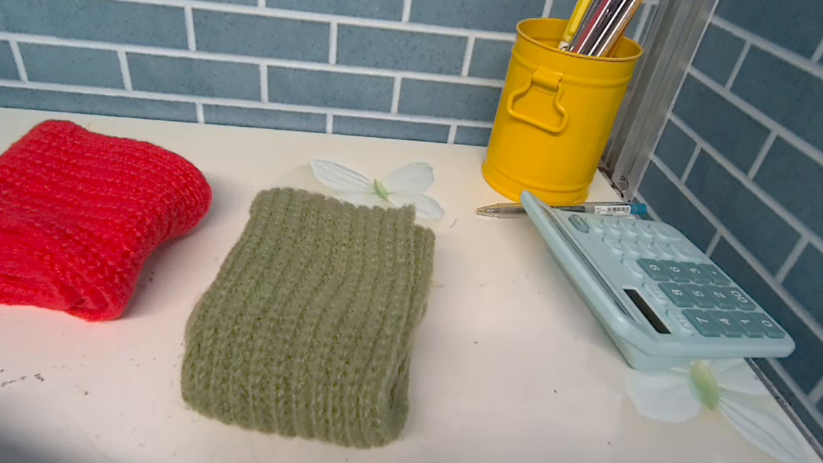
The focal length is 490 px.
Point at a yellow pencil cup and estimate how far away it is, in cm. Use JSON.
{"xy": [560, 96], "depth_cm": 35.6}
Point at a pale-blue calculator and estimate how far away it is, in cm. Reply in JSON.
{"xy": [672, 309], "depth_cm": 29.1}
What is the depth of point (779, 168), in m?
0.352
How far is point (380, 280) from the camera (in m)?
0.243
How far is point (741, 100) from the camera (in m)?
0.386
